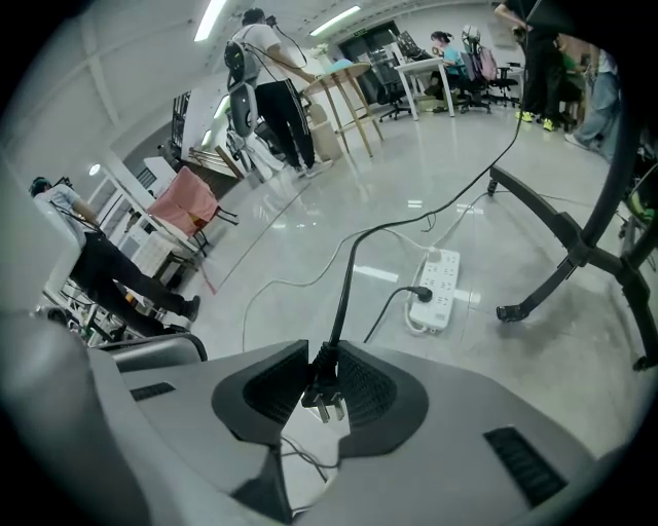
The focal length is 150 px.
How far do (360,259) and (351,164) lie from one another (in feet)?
3.492

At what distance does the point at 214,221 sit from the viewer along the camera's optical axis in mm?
2660

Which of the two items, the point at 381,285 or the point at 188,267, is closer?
the point at 381,285

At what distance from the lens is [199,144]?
367.1cm

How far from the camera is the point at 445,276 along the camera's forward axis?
0.340m

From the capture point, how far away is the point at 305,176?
5.228 feet

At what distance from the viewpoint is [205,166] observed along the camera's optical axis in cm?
419.1

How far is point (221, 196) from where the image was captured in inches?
156.40

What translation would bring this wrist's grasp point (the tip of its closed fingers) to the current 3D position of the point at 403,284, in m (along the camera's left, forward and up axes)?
(-0.230, 0.307, -0.006)

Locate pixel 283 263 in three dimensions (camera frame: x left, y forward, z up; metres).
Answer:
(0.203, 0.743, -0.001)

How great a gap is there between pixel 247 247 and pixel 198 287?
665mm

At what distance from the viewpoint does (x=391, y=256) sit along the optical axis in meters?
0.489

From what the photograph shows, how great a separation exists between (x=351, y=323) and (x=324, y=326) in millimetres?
84

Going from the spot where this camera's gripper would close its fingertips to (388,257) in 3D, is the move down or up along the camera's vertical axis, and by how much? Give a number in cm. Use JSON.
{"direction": "up", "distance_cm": 7.3}

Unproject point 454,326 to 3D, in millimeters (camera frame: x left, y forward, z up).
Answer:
(-304, 289, -148)

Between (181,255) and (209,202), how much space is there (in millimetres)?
919

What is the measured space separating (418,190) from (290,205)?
922mm

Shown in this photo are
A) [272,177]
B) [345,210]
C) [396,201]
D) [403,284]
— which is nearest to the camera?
[403,284]

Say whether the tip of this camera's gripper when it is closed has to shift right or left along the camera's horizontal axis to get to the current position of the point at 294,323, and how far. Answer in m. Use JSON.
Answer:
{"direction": "left", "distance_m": 0.096}

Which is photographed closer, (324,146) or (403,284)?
(403,284)

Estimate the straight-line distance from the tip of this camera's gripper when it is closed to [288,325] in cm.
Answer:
45.0

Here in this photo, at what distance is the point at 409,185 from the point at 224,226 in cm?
237.5

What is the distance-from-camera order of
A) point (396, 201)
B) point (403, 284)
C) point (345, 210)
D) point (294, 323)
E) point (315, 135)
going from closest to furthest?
point (403, 284), point (294, 323), point (396, 201), point (345, 210), point (315, 135)

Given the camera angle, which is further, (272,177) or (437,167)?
(272,177)

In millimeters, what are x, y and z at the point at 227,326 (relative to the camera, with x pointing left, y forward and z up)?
(474, 660, -307)

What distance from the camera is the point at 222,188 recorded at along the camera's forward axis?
13.529 ft

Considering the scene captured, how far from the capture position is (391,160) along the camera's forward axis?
3.070 feet
